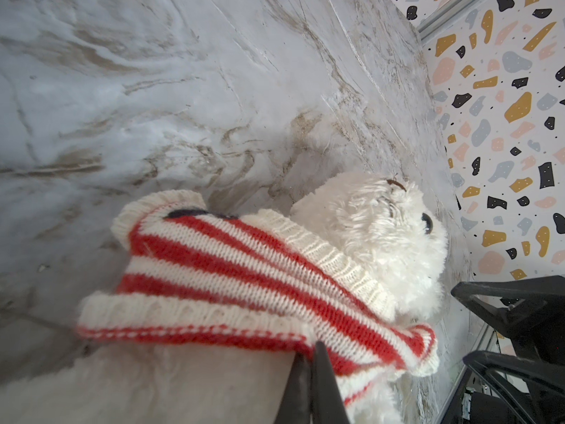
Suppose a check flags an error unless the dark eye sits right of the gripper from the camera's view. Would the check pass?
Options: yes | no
yes
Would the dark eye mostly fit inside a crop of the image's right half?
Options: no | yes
yes
